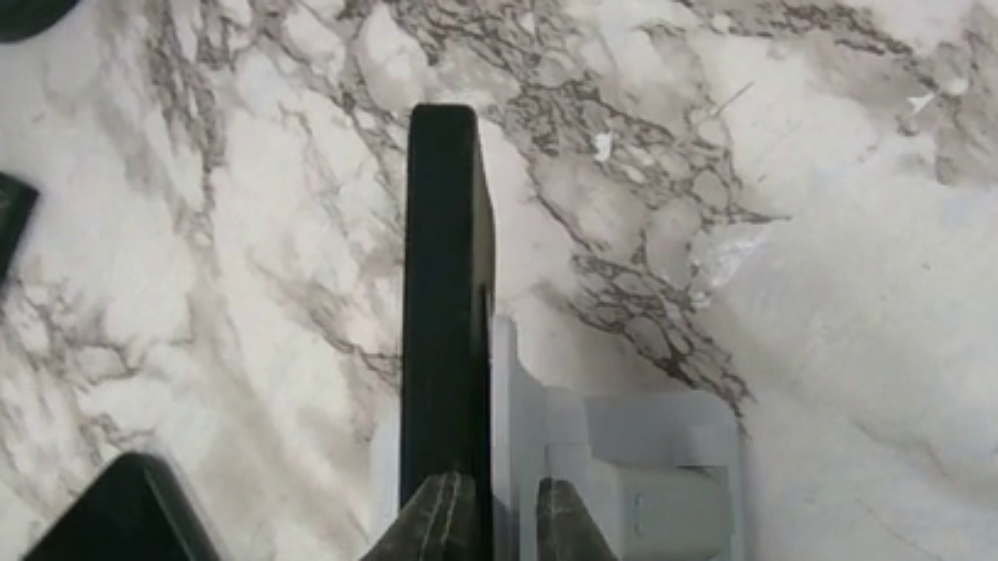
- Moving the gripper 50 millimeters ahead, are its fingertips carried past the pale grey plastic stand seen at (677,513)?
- Yes
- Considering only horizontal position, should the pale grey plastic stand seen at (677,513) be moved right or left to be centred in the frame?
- Left
